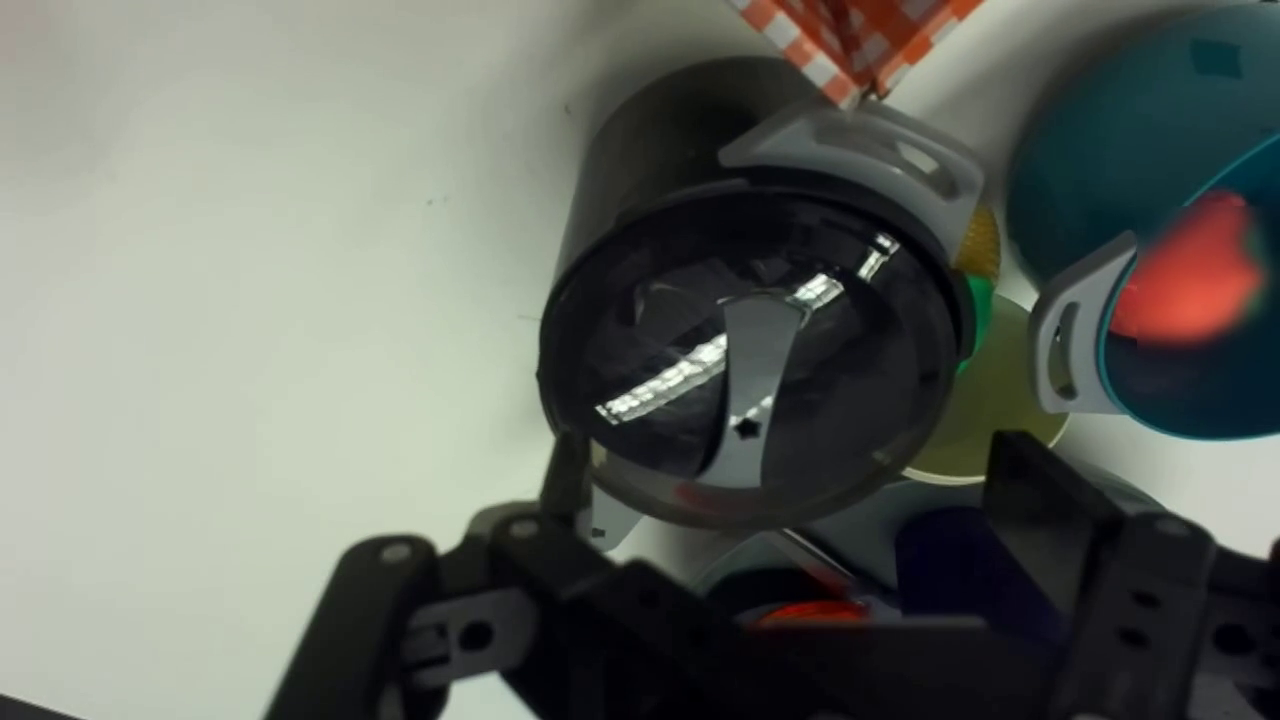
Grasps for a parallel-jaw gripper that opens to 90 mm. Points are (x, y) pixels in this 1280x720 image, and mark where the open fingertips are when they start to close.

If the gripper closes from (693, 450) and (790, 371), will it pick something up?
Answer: No

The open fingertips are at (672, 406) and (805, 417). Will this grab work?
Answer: Yes

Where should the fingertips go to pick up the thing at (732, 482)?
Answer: [[669, 404], [809, 421]]

